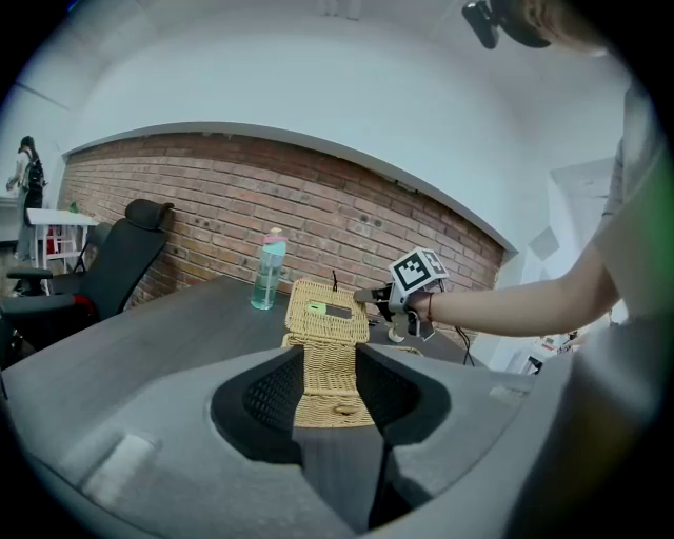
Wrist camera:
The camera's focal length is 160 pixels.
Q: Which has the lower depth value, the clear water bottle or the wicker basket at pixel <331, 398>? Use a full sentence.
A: Checking the clear water bottle against the wicker basket at pixel <331, 398>, the one with less depth is the wicker basket.
